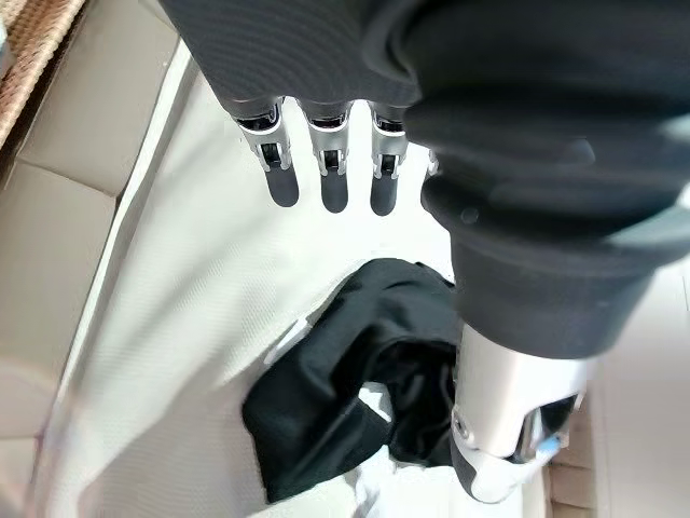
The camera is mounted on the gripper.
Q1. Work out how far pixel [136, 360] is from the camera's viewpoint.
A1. 278mm

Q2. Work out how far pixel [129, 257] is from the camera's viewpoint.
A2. 312mm

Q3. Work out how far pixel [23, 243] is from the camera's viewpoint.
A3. 281mm

